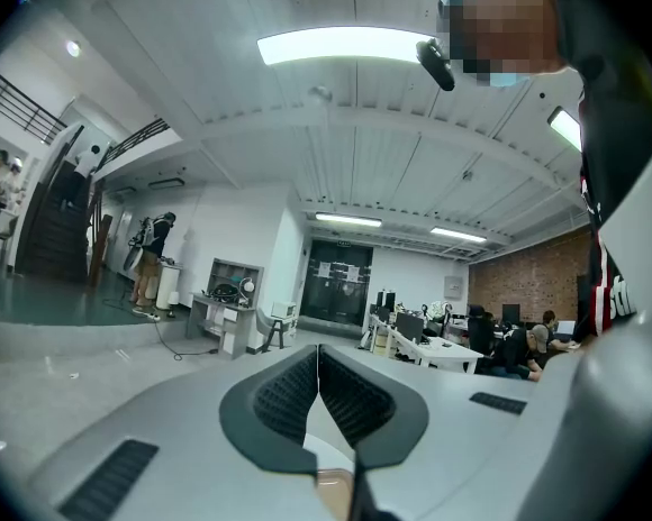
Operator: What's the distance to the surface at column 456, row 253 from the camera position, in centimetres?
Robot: I'd say 483.5 cm.
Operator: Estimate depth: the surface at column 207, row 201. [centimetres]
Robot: That's 305.5 cm.
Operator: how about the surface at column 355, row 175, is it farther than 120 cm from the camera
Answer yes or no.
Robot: Yes.
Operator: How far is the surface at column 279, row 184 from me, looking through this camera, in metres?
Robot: 2.959 m from the camera.
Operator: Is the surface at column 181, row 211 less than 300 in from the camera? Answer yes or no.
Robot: Yes.
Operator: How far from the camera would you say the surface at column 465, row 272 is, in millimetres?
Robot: Around 4944 mm.
